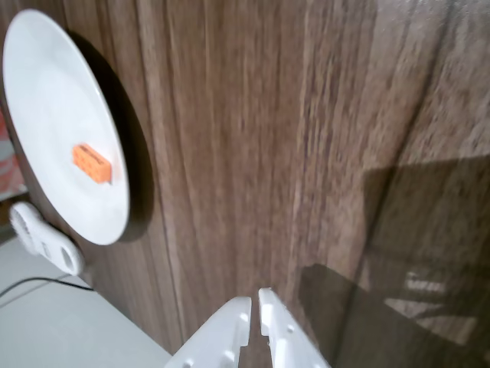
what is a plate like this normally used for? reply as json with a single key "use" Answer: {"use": "serving or holding food"}
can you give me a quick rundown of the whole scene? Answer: a white plate with a small orange block on it sits at the left of a dark wood-grain surface. below it there's a white device with a dark cable on or near a pale surface, and the light tips of the gripper poke in at the bottom. most of the wooden surface is empty, with some shadows on the right.
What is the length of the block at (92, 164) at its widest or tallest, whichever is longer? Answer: About 4.2 cm.
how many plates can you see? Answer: just one
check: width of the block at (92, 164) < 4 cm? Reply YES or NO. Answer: YES.
